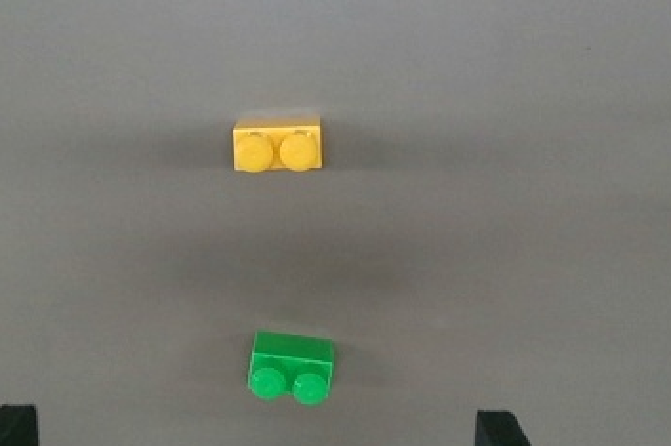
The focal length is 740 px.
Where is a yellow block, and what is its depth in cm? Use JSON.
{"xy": [265, 141], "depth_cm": 51.3}
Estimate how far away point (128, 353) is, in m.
0.60
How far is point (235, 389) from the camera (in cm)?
60.3
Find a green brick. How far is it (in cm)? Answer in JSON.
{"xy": [290, 364], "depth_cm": 55.6}
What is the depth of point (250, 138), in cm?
51.2
